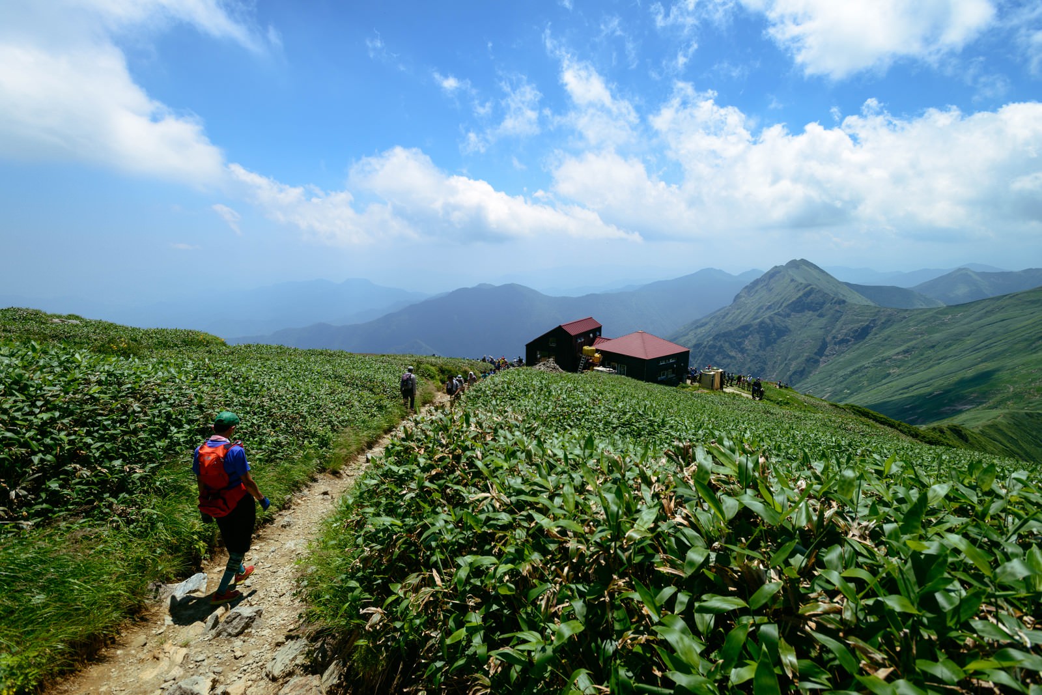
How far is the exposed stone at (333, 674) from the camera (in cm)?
458.6
